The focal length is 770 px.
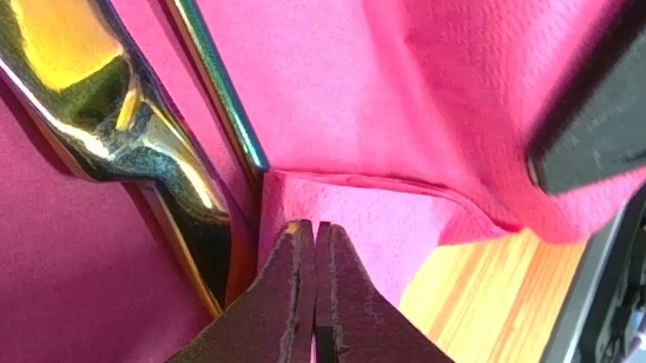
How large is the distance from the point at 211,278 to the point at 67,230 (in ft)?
0.106

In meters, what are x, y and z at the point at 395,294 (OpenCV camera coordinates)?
(0.019, 0.030, 0.206)

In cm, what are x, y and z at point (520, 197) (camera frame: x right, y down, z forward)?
(4.6, 0.4, 17.9)

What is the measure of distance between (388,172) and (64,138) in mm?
95

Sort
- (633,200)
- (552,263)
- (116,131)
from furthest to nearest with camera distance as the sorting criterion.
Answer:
(633,200) → (552,263) → (116,131)

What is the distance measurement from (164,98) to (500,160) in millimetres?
86

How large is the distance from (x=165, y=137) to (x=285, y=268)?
0.028m

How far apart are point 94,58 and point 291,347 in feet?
0.160

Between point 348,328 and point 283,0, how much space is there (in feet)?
0.234

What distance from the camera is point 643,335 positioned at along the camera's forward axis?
54.1 cm

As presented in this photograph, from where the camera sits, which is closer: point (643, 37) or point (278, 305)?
point (278, 305)

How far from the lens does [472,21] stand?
15.3cm

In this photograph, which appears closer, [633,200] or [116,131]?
[116,131]

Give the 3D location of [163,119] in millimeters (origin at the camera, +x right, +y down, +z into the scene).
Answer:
(-25, -10, 119)

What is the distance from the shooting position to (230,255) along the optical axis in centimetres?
14.1

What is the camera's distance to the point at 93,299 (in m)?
0.118

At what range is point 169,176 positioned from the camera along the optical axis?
0.122 meters

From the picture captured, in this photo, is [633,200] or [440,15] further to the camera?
[633,200]

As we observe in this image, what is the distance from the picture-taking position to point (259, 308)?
10.0 centimetres

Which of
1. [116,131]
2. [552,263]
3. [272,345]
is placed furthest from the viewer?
[552,263]

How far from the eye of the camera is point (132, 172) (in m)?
0.115

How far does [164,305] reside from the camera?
0.433 feet

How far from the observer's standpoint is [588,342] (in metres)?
0.431
